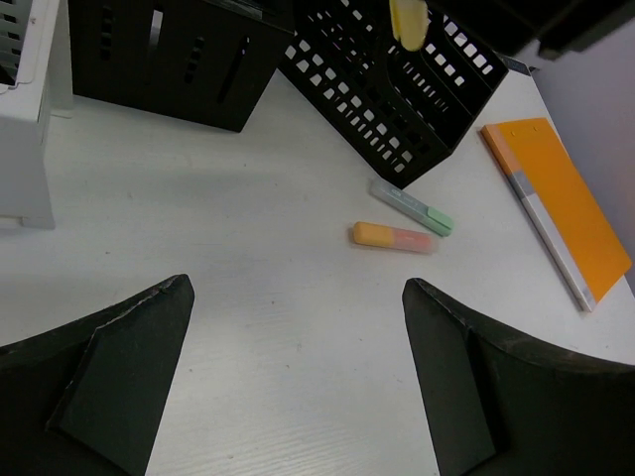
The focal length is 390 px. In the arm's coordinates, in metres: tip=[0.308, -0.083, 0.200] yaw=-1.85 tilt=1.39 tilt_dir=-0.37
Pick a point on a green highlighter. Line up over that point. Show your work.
Green highlighter: at (435, 220)
Where the gripper would land: (189, 362)
Offset right in the image ≈ 0.257 m
Offset up in the image ≈ 0.185 m
Image right, in the arm's axes = (cos(yaw), sin(yaw)) = (cos(-1.85), sin(-1.85)) = (-0.276, -0.961)
Image up, in the arm's axes = (-sin(yaw), cos(yaw)) = (0.961, -0.276)
Move = offset right × image right + offset up × image up = 0.257 × (-0.276, -0.961) + 0.185 × (0.961, -0.276) = (0.107, -0.298) m
Target = tip + move = (0.308, -0.083) + (0.107, -0.298) = (0.415, -0.381) m
Length of the move = √(0.107² + (-0.298)²) = 0.317 m
Already lined up (within 0.02 m)? 0.317 ≥ 0.02, so no
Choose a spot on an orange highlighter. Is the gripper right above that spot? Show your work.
Orange highlighter: at (367, 233)
Where the gripper would land: (189, 362)
Offset right in the image ≈ 0.155 m
Offset up in the image ≈ 0.140 m
Image right, in the arm's axes = (cos(yaw), sin(yaw)) = (cos(-1.85), sin(-1.85)) = (-0.276, -0.961)
Image up, in the arm's axes = (-sin(yaw), cos(yaw)) = (0.961, -0.276)
Move = offset right × image right + offset up × image up = 0.155 × (-0.276, -0.961) + 0.140 × (0.961, -0.276) = (0.092, -0.188) m
Target = tip + move = (0.308, -0.083) + (0.092, -0.188) = (0.400, -0.271) m
Length of the move = √(0.092² + (-0.188)²) = 0.209 m
Lined up (within 0.02 m)? 0.209 ≥ 0.02, so no
